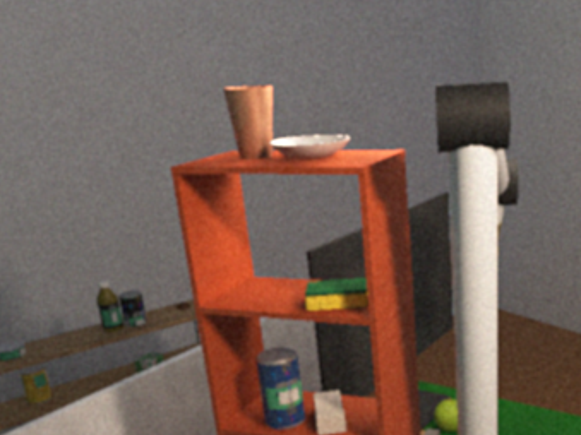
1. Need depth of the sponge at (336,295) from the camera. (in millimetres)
1060
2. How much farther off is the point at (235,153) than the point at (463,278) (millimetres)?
287
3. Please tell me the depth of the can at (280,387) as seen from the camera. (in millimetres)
1131
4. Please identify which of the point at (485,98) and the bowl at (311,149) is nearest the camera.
point at (485,98)
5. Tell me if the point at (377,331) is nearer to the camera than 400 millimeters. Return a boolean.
false
